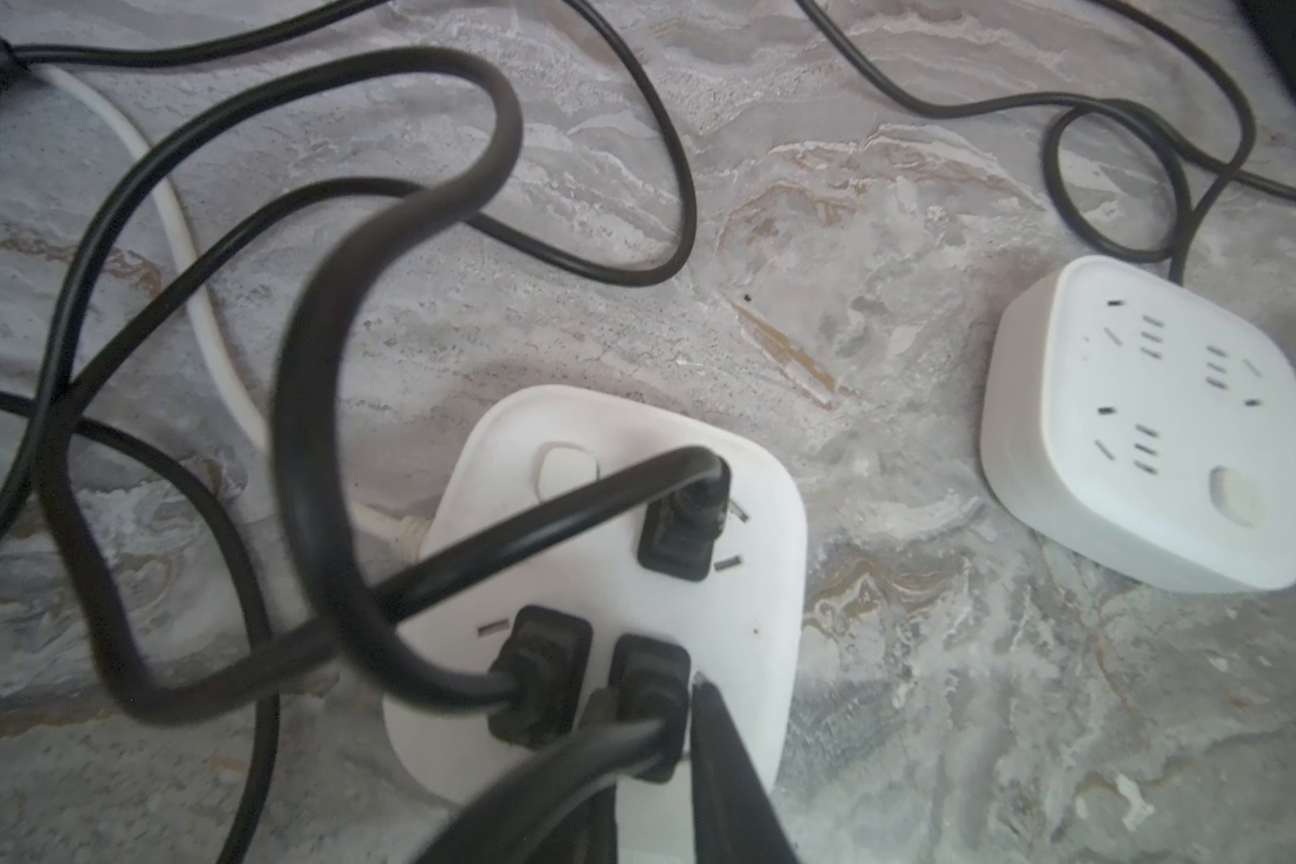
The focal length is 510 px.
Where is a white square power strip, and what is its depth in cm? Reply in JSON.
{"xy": [1144, 439], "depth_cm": 15.9}
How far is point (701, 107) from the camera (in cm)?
21.5
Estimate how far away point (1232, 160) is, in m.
0.25
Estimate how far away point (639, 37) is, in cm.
22.2
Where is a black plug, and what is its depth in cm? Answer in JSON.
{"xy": [685, 521], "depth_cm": 12.1}
